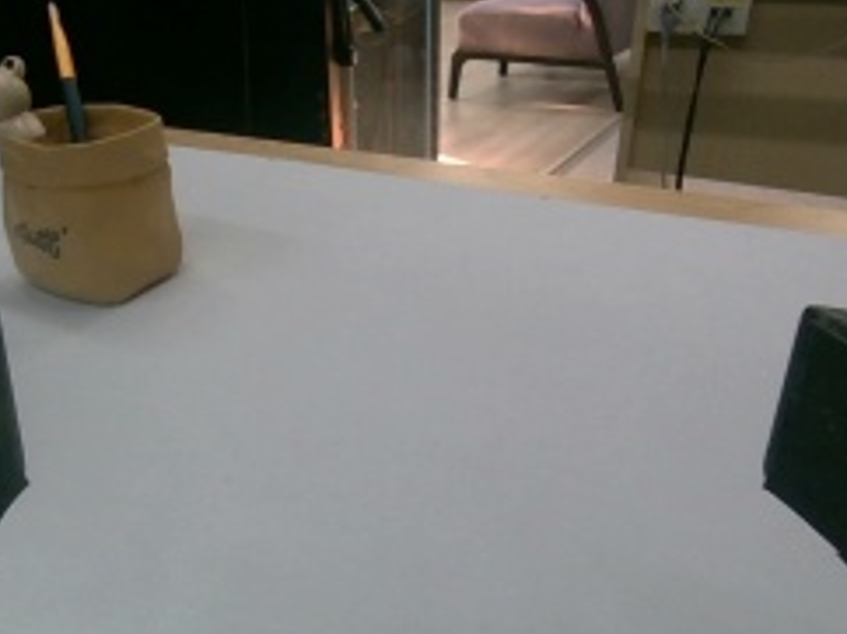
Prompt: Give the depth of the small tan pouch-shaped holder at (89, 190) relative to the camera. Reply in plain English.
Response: Relative to the camera, the small tan pouch-shaped holder at (89, 190) sits at a depth of 0.327 m.

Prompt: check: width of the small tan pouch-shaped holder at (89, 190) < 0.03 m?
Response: No.

